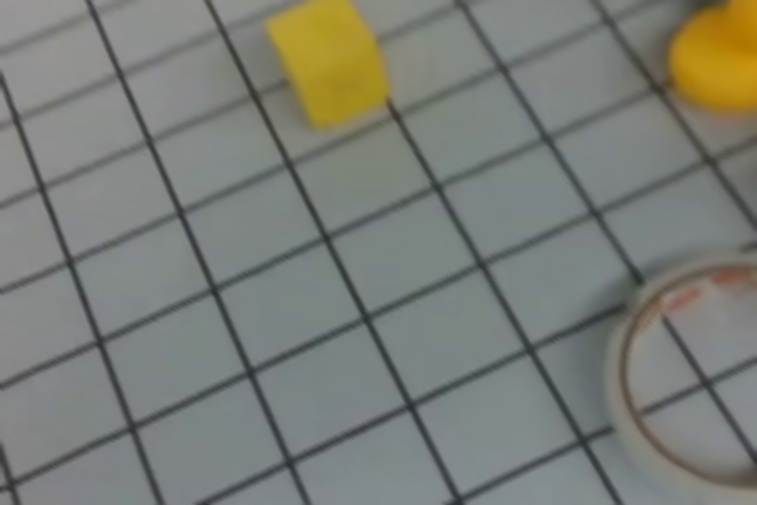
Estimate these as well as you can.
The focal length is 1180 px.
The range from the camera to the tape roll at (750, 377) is 40.6 centimeters.
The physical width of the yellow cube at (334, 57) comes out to 3.8 centimeters.
